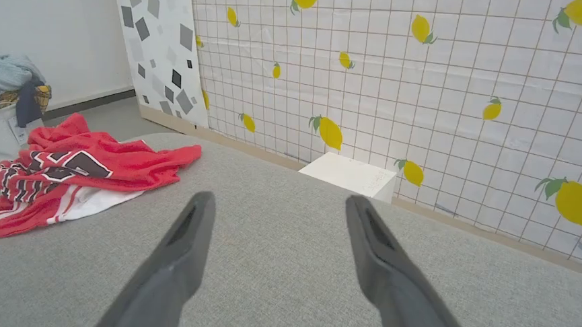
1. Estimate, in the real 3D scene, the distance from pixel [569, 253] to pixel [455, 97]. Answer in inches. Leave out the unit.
16.2
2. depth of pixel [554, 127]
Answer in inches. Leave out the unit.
26.3
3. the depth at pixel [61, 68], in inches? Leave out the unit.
64.8
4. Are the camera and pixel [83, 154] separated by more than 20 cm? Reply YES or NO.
YES
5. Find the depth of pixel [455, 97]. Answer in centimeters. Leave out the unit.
75.7
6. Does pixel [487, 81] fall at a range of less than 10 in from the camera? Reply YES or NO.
NO
